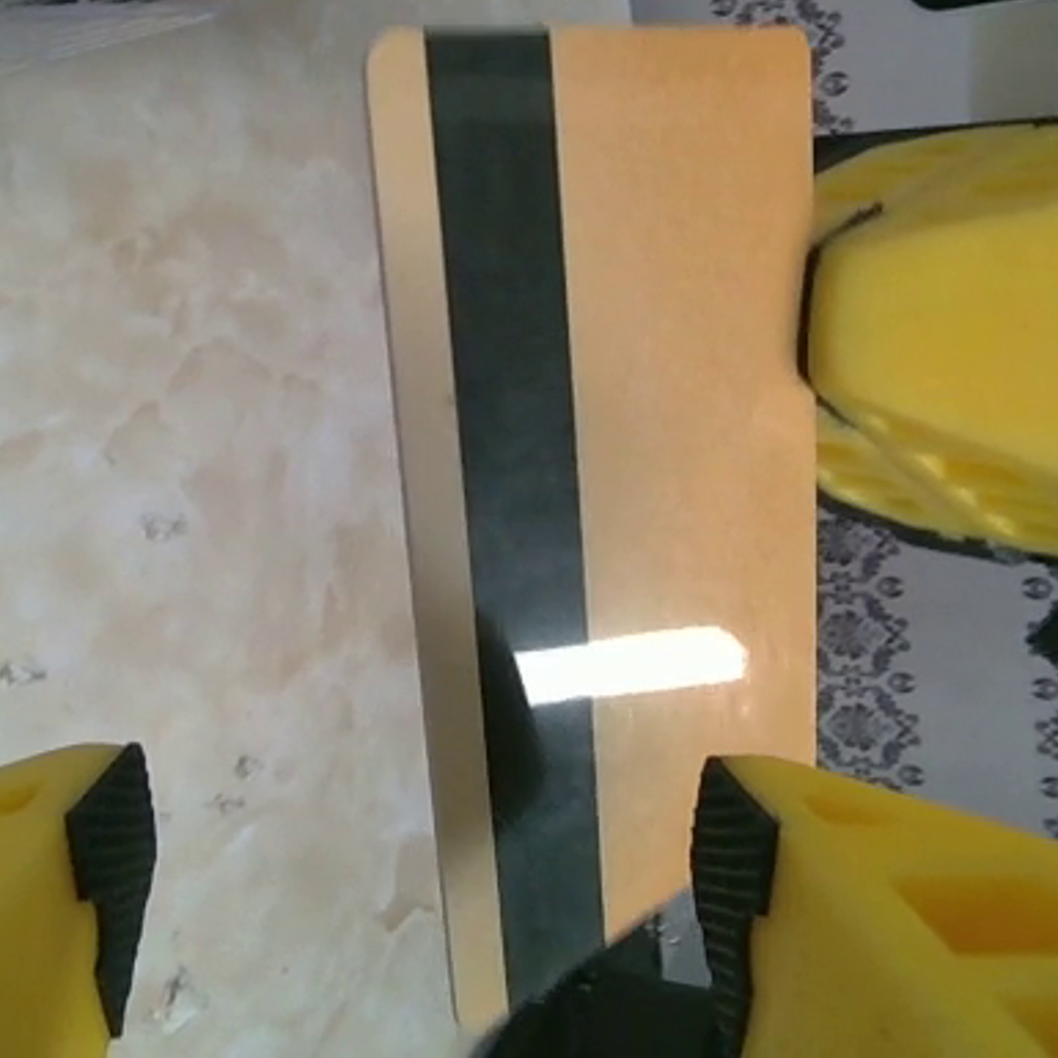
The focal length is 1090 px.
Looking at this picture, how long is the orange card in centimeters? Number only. 8.5
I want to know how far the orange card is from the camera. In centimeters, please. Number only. 10.0
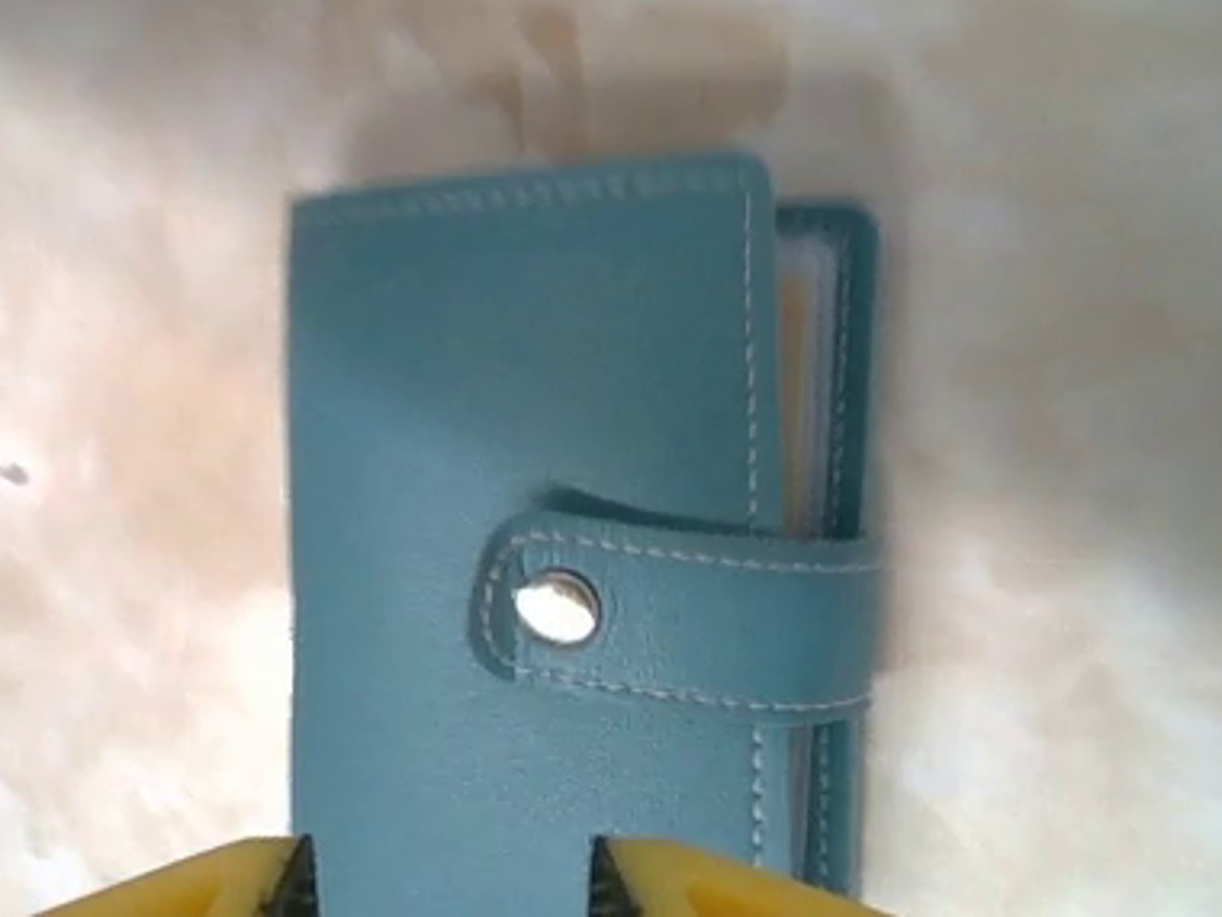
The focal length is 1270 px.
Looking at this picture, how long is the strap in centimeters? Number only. 4.8
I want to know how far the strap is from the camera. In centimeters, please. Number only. 14.6
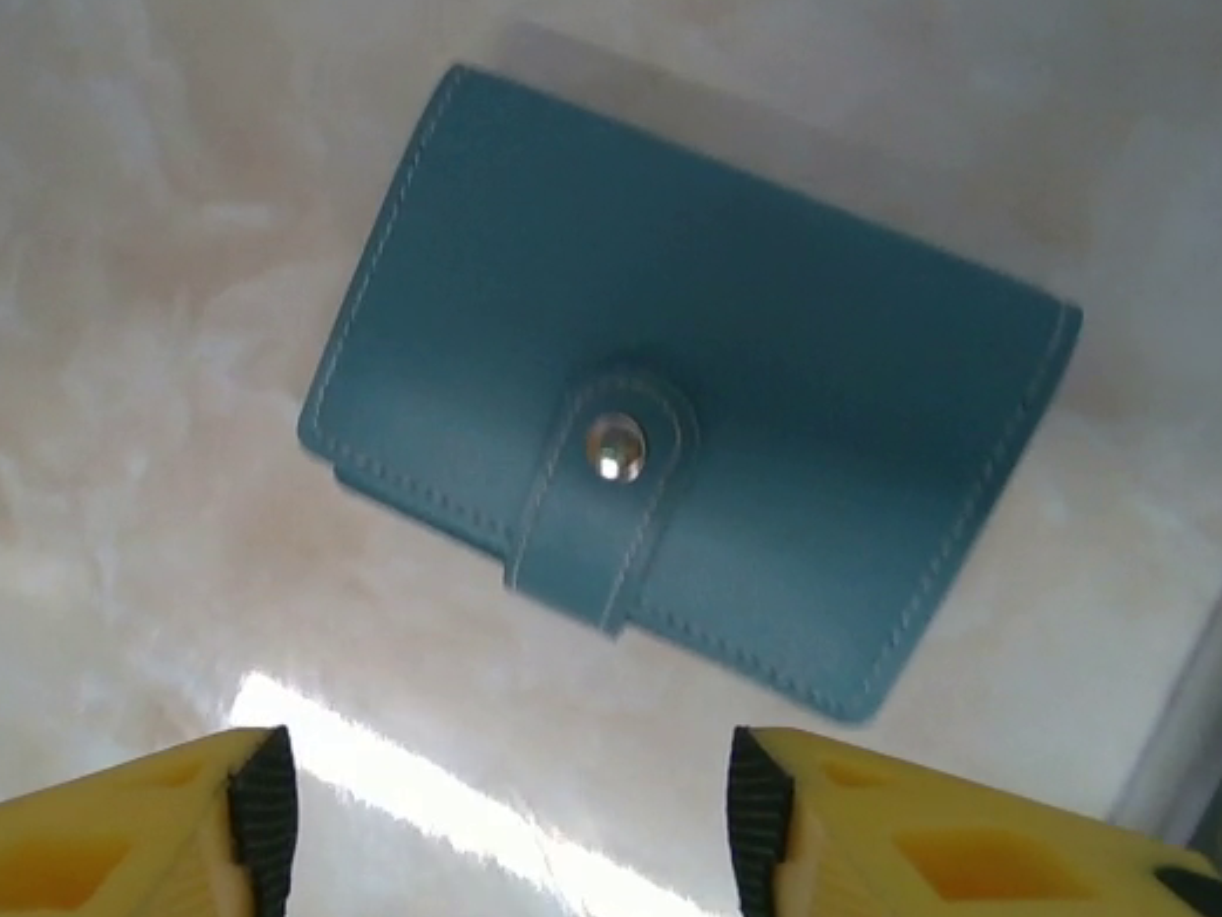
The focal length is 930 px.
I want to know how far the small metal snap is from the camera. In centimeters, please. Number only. 13.9
